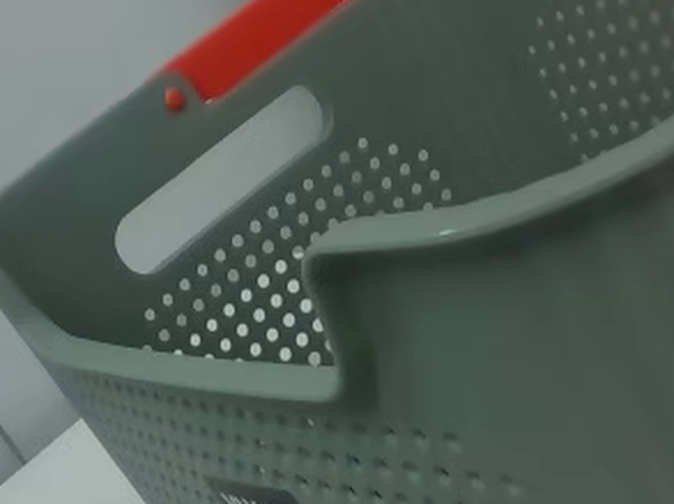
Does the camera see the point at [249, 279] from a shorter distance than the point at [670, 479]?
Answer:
no
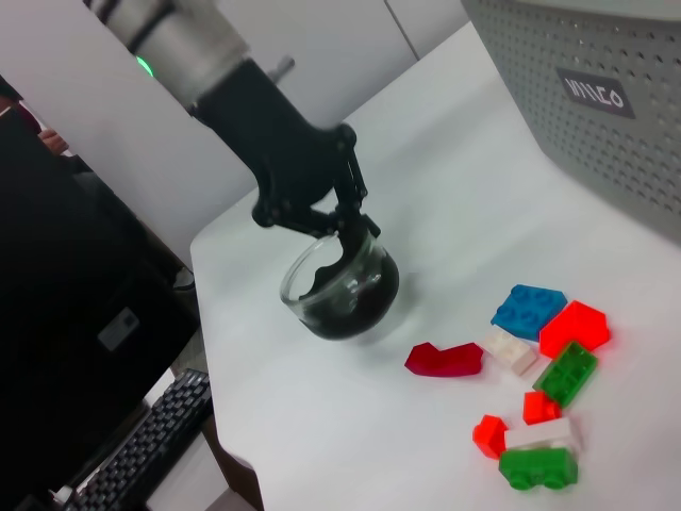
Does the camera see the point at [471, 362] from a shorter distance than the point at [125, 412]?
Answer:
yes
